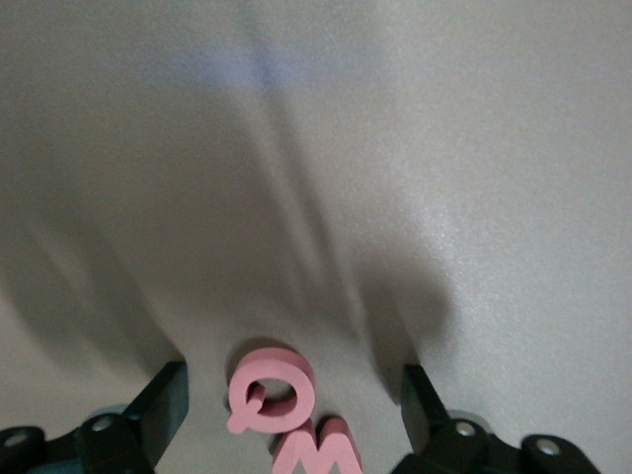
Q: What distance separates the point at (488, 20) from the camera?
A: approximately 108 mm
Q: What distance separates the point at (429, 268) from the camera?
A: approximately 130 mm
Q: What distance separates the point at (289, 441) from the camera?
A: approximately 143 mm
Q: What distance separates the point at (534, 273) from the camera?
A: approximately 129 mm
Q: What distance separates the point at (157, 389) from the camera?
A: approximately 132 mm
